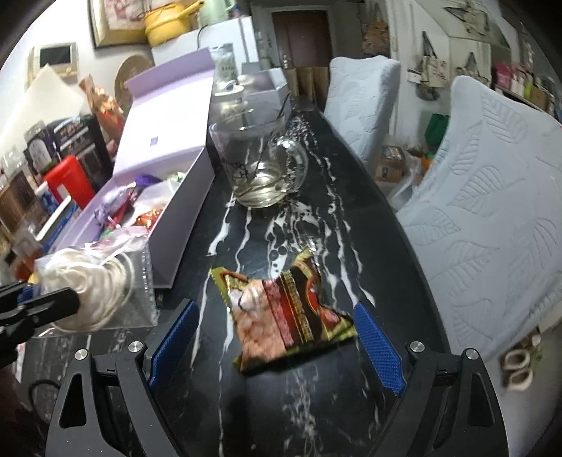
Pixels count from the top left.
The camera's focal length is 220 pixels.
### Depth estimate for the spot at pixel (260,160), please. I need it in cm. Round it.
22

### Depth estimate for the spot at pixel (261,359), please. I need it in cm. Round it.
12

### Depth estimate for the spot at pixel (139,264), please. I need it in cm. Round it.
12

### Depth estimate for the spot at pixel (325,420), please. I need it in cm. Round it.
11

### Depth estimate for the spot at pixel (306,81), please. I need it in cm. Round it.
85

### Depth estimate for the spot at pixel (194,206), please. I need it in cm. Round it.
27

